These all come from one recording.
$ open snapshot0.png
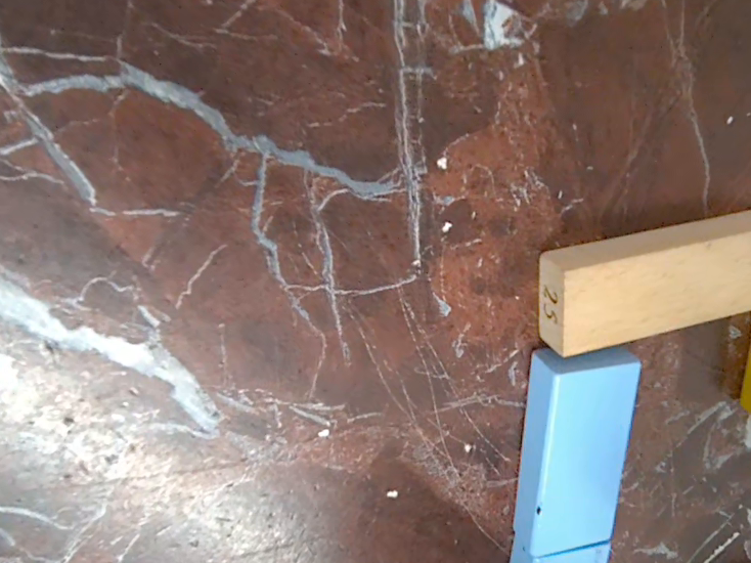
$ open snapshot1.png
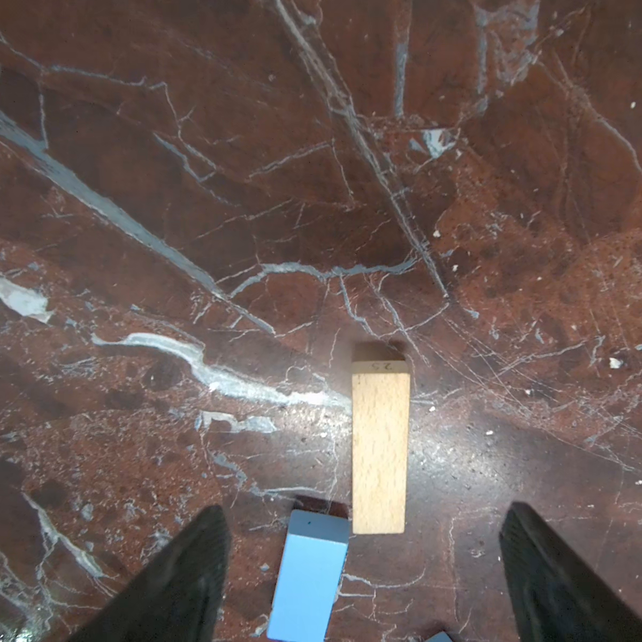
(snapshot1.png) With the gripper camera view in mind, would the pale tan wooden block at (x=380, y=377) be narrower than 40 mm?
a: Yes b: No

a

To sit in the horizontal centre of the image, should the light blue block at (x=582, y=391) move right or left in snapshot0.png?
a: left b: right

a

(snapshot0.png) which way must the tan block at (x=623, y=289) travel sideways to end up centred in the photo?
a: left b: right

a

